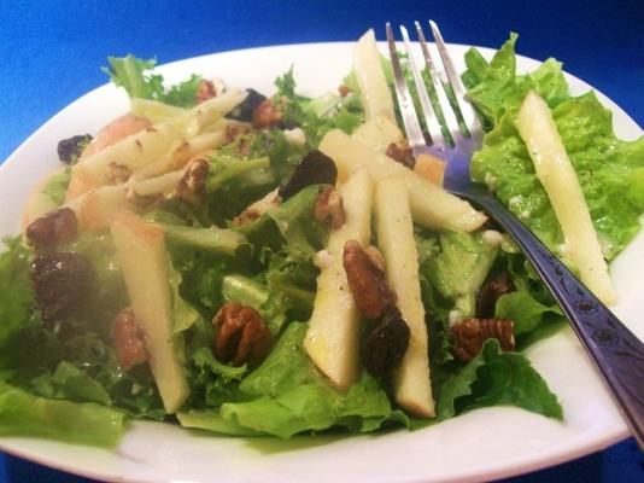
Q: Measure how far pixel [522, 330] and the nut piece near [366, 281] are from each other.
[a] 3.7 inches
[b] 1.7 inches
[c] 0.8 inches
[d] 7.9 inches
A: b
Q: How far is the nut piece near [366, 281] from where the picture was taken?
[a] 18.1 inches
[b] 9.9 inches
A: b
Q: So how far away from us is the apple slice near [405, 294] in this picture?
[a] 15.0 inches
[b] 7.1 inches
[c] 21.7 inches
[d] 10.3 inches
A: d
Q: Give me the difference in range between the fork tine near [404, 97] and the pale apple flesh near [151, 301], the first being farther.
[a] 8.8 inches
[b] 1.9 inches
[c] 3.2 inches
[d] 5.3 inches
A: c
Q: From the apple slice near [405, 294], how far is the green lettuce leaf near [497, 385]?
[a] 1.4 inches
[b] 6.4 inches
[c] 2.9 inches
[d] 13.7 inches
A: a
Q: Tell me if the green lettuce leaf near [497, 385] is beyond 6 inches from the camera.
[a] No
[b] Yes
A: b
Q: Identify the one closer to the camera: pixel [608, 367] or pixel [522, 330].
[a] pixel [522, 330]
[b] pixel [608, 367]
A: b
